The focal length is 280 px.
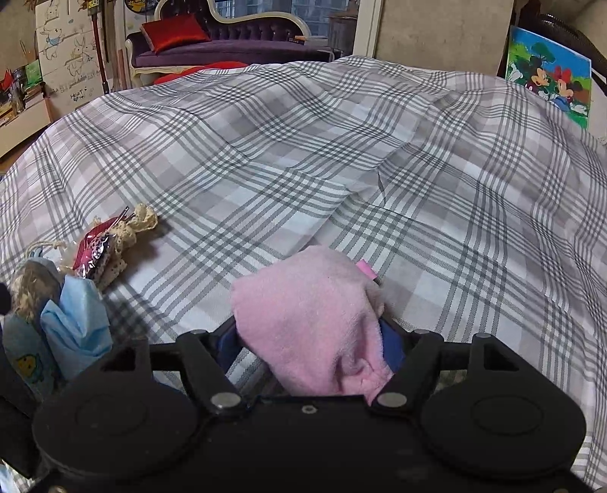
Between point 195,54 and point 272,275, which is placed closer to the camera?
point 272,275

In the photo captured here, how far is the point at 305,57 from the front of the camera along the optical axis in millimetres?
1034

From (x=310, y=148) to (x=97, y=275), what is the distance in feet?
0.875

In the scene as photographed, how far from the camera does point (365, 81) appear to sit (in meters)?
0.417

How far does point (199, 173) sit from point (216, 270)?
5.81 inches

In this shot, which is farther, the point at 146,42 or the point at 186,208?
the point at 146,42

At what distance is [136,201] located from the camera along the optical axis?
10.27 inches

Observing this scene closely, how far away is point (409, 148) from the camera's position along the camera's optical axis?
1.183ft

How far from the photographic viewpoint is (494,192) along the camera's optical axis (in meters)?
0.332

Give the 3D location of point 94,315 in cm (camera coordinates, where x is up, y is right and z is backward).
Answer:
(-3.8, -12.4, -12.4)

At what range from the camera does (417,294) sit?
0.617 ft

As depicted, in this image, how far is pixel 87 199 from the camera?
0.814 ft

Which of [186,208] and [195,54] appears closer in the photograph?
[186,208]

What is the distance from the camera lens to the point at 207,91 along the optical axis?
14.56 inches

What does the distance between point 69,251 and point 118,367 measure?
7.48 inches

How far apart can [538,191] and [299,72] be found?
440 mm

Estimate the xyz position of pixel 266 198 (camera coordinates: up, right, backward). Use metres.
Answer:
(0.048, -0.041, -0.260)

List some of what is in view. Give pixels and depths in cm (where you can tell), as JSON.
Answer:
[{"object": "pouch", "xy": [30, 288]}, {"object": "plaid bedspread", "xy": [342, 159], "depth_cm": 31.1}, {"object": "sachet", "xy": [110, 243], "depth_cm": 17.9}, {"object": "pink fluffy cloth", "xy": [311, 319], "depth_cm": 10.9}, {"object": "blue cloth", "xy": [76, 322], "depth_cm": 11.5}]
